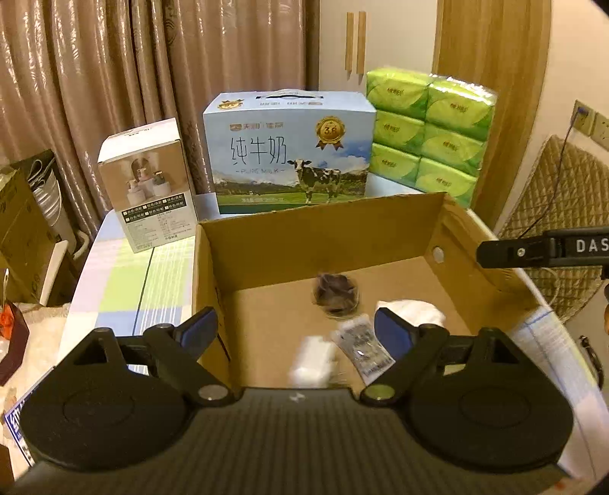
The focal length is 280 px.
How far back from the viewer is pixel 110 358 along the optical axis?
6.6cm

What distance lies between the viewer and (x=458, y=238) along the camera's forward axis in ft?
1.113

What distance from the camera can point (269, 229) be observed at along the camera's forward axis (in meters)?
0.329

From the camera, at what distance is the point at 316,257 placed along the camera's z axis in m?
0.380

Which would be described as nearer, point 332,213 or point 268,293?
point 332,213

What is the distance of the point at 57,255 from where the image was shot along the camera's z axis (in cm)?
89.4

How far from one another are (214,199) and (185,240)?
0.393 ft

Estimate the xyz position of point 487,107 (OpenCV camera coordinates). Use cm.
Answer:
(33.4, -23.7, 37.6)

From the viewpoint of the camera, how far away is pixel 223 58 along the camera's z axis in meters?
1.005

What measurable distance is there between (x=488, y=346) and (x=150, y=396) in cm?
9.9

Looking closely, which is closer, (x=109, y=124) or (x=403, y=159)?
(x=403, y=159)

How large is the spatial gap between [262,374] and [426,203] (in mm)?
303

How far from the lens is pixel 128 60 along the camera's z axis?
857 millimetres

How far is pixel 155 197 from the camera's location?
400mm

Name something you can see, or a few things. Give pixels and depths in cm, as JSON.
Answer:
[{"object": "open brown cardboard box", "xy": [312, 244], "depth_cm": 36.1}]

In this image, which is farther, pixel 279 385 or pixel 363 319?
pixel 363 319

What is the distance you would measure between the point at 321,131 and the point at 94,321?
45.8 cm

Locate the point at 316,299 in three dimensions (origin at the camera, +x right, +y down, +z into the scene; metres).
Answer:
(0.025, 0.074, 0.367)
